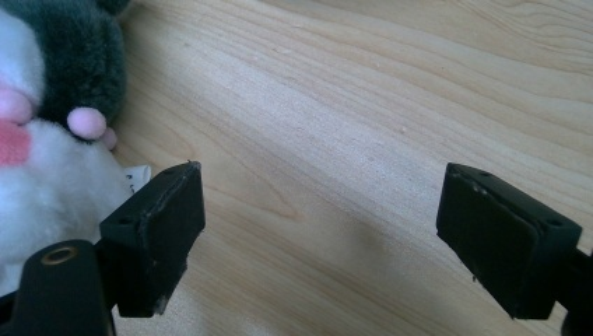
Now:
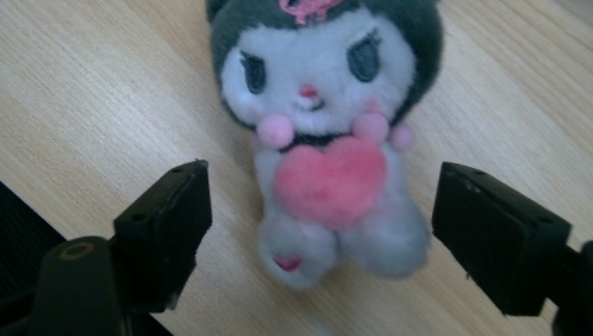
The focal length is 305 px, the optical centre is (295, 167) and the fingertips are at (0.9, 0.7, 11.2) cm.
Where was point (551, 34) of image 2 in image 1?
[279, 28]
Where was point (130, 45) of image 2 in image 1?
out of view
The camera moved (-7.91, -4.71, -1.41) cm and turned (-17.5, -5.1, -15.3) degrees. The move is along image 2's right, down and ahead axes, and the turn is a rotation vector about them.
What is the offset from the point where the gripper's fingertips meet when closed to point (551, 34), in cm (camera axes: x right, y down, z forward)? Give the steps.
Match in image 1: (279, 28)
Lens distortion: small
Without the rotation = (279, 28) rotated by (17.5, 5.1, 15.3) degrees = (366, -103)
Parallax in x = 366 - 551 = -185 px
Pixels from centre = 366 - 295 = 71 px
Depth = (focal length * move right - pixels from centre * move ahead) / parallax = (305 * (-7.91) - 71 * (-1.41)) / (-185) = (-2412.55 - (-100.11)) / (-185) = -2312.44 / (-185) = 12.5 cm
Right of the camera = (x - centre x) * depth / focal length = (551 - 295) * 12.5 / 305 = 10.5 cm
Down from the camera = (y - centre y) * depth / focal length = (34 - 167) * 12.5 / 305 = -5.5 cm
Offset = (right, down, depth) - fingertips = (10.5, -5.5, 12.5) - (0.9, 0.7, 11.2) = (9.6, -6.2, 1.3) cm
Between the fingers? no
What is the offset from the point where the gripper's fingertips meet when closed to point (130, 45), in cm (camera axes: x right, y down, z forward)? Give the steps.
Match in image 1: out of view, so can't triangulate
Estimated depth: about 12.7 cm
Right of the camera = (x - centre x) * depth / focal length = (130 - 295) * 12.7 / 305 = -6.9 cm
Down from the camera = (y - centre y) * depth / focal length = (45 - 167) * 12.7 / 305 = -5.1 cm
Offset = (right, down, depth) - fingertips = (-6.9, -5.1, 12.7) - (0.9, 0.7, 11.2) = (-7.8, -5.8, 1.5) cm
Between the fingers? no
